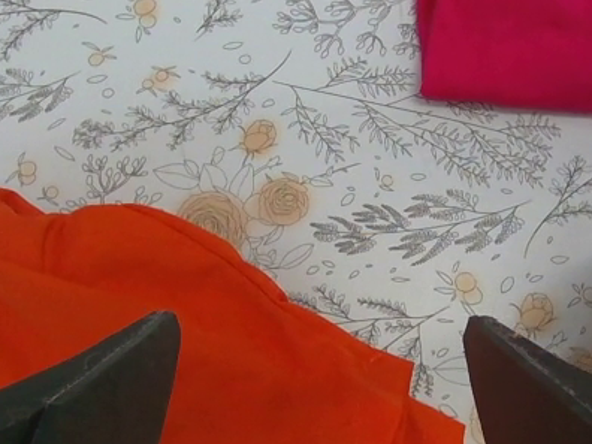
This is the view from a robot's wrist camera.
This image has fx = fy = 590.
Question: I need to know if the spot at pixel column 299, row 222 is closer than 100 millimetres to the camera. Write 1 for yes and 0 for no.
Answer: 0

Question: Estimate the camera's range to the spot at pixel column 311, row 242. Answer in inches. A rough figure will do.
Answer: 12 inches

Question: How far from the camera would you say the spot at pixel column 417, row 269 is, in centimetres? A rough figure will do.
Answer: 30 centimetres

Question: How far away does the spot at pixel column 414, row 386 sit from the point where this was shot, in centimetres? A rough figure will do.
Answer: 28 centimetres

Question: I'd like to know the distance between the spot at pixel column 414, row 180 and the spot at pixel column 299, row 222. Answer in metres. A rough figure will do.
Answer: 0.07 metres

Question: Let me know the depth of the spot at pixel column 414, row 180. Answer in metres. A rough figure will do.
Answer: 0.31 metres

